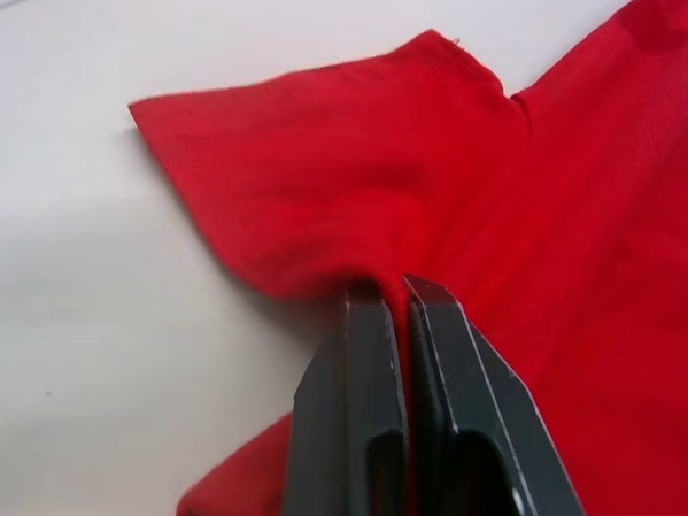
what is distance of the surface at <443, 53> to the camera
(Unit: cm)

Approx. 16.2 cm

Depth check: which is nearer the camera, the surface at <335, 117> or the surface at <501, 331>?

The surface at <501, 331>

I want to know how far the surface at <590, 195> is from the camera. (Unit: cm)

Approx. 13.6 cm

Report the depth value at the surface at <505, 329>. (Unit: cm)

Approx. 10.5 cm

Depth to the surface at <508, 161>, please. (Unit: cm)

Approx. 14.2 cm

